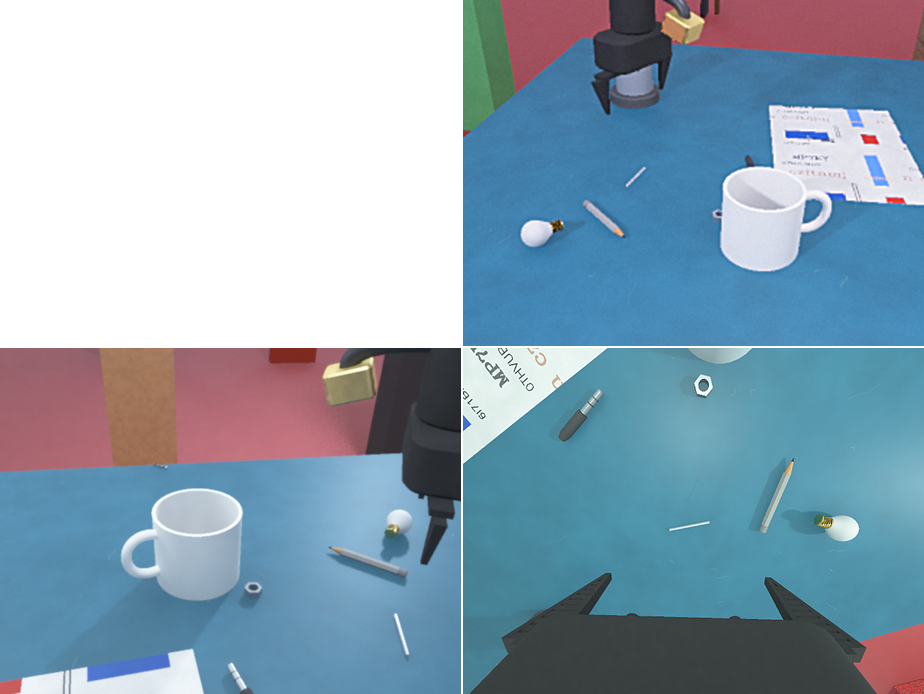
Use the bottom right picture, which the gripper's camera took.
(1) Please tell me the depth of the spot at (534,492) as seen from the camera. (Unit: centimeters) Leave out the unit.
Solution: 21.8
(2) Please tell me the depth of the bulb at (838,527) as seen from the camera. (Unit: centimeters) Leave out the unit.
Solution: 20.4
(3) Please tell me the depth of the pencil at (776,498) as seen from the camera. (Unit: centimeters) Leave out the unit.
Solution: 21.0
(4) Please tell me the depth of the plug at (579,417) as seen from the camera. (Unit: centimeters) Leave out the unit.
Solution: 18.4
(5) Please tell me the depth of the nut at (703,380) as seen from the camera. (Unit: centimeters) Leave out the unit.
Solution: 17.7
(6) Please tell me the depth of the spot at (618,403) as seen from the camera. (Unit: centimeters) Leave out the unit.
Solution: 18.8
